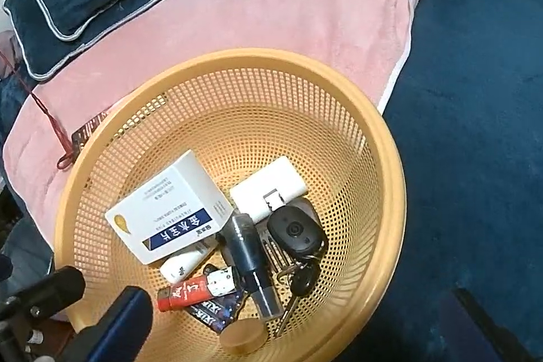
The box near (179, 207) is approximately 6.2cm in width.
Measured across, the fob near (294, 230) comes to 3.5cm.
The depth of the box near (179, 207) is 26.1cm.
The 3D distance between the fob near (294, 230) and the box near (179, 207) comes to 9.7cm.
